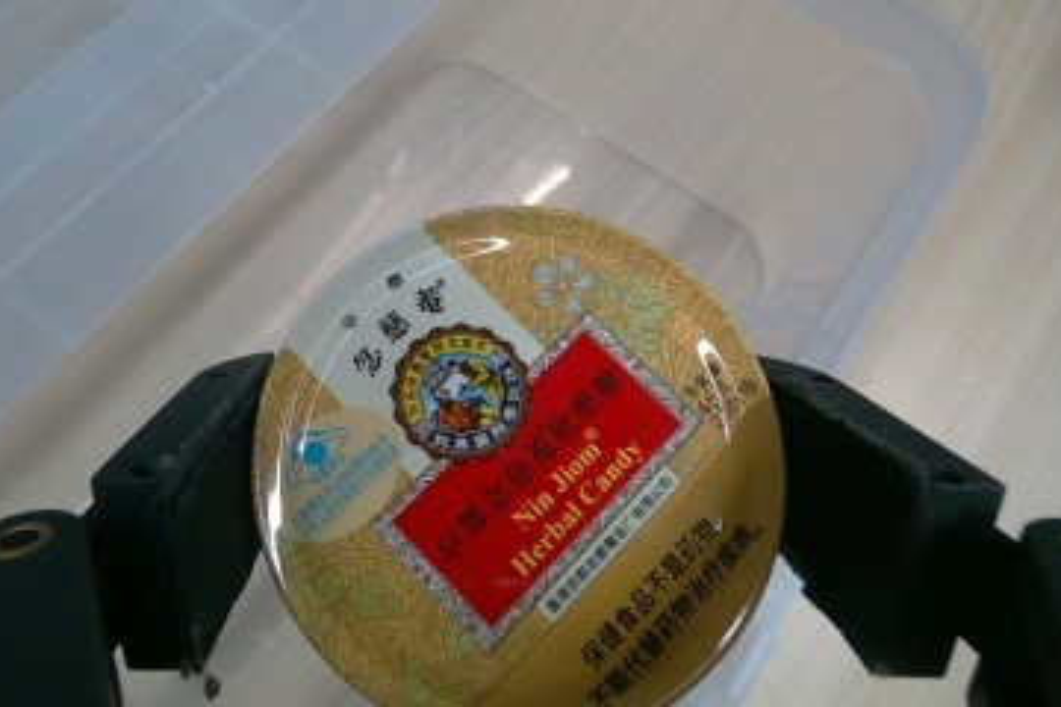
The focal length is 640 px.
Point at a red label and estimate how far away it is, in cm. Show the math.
Pixel: (496, 519)
Endpoints: (442, 577), (637, 381)
Size in the image = sqrt((637 - 442)**2 + (577 - 381)**2) = 276 px
Physical size ~ 3.5 cm
Depth = focal length * physical size / size in the image = 640 * 3.5 / 276 = 8.1 cm
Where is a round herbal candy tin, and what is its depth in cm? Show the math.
Pixel: (523, 472)
Endpoints: (257, 455), (779, 455)
Size in the image = 779 - 257 = 522 px
Physical size ~ 6.6 cm
Depth = focal length * physical size / size in the image = 640 * 6.6 / 522 = 8.1 cm
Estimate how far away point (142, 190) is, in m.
0.266
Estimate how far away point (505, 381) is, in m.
0.082
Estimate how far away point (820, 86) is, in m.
0.292
